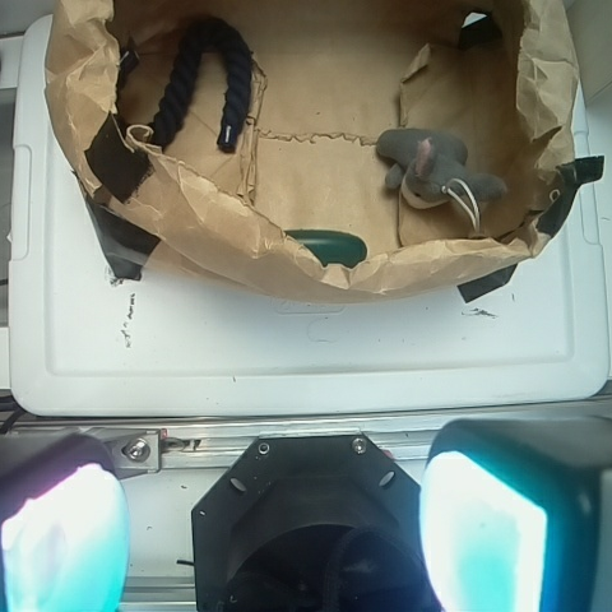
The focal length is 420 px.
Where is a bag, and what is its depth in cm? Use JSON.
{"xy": [347, 70], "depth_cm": 28.9}
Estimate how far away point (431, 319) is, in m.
0.28
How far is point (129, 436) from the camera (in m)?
0.28
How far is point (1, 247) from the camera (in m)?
0.30
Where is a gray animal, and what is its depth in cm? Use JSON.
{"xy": [429, 158], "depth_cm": 22.3}
